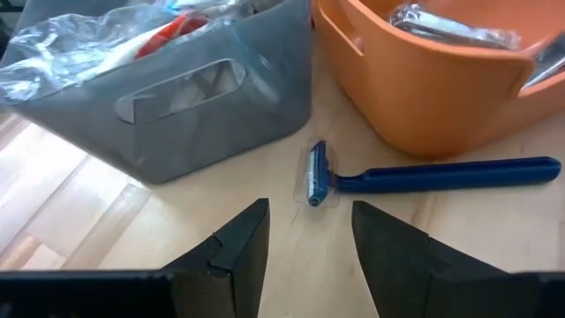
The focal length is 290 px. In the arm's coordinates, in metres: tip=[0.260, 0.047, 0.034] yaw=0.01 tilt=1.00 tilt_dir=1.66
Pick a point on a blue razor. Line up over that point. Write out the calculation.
Blue razor: at (424, 175)
Where the gripper would land: (315, 245)
Error right in the picture ≈ 0.055 m
Error up in the picture ≈ 0.027 m
Picture right, in the arm's axes = (cos(yaw), sin(yaw)) = (cos(0.01), sin(0.01)) = (1.000, 0.010)
Picture up, in the arm's axes = (-sin(yaw), cos(yaw)) = (-0.010, 1.000)
Move = error right * picture right + error up * picture up = 0.055 * (1.000, 0.010) + 0.027 * (-0.010, 1.000) = (0.055, 0.028) m
Goal = tip + move = (0.260, 0.047) + (0.055, 0.028) = (0.315, 0.075) m
Distance to move = sqrt(0.055^2 + 0.028^2) = 0.062 m
Lined up to begin with (within 0.02 m)? 0.062 >= 0.02, so no
